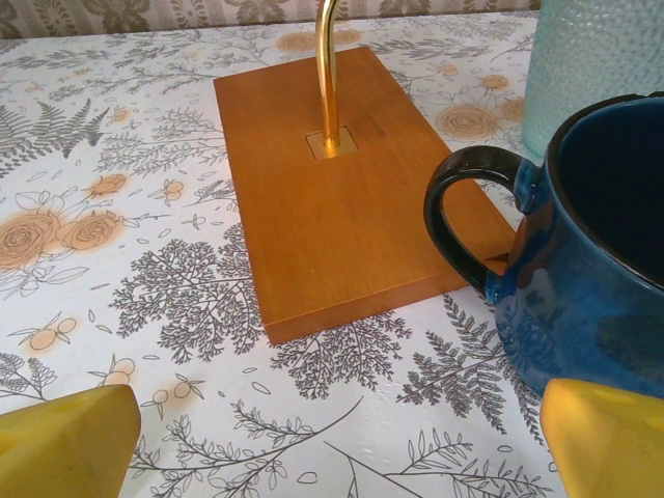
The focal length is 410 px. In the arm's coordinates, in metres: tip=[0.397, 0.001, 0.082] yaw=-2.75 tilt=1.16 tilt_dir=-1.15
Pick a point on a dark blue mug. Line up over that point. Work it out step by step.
Dark blue mug: pixel (591, 260)
Where the gripper would land: (352, 472)
Offset right in the image ≈ 0.063 m
Offset up in the image ≈ 0.026 m
Image right, in the arm's axes = (cos(yaw), sin(yaw)) = (cos(-2.75), sin(-2.75)) = (-0.924, -0.382)
Image up, in the arm's axes = (-sin(yaw), cos(yaw)) = (0.382, -0.924)
Move = offset right × image right + offset up × image up = 0.063 × (-0.924, -0.382) + 0.026 × (0.382, -0.924) = (-0.048, -0.048) m
Target = tip + move = (0.397, 0.001) + (-0.048, -0.048) = (0.349, -0.047) m
Length of the move = √((-0.048)² + (-0.048)²) = 0.068 m
Lined up already (within 0.02 m)? 0.068 ≥ 0.02, so no
